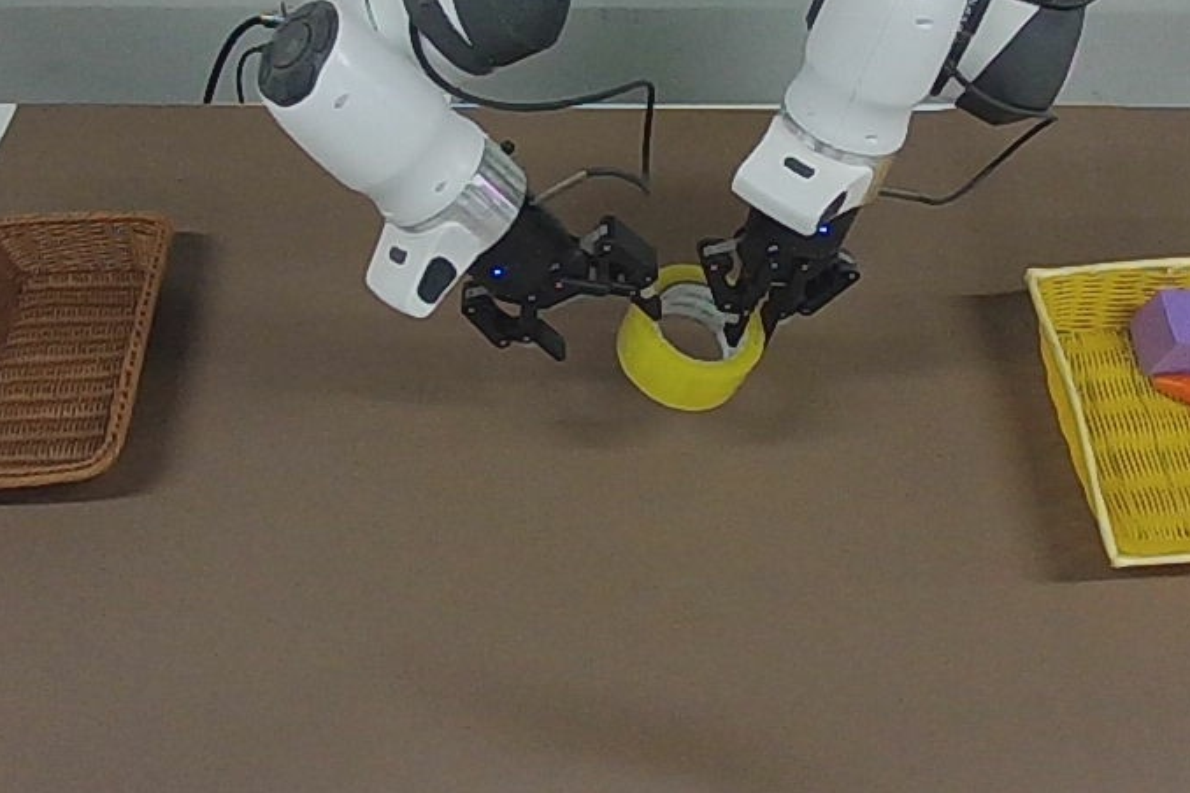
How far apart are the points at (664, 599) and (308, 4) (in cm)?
54.3
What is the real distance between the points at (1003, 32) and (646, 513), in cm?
49.0
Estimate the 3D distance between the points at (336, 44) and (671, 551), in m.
0.51
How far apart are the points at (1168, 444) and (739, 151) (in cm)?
52.8
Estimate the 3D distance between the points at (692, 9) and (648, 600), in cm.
129.5
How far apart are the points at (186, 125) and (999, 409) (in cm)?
92.4
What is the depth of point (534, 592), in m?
0.90
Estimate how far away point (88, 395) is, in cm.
99.4
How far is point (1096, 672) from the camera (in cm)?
86.7
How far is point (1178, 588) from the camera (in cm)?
90.7
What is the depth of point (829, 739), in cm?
83.7
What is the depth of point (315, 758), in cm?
82.3
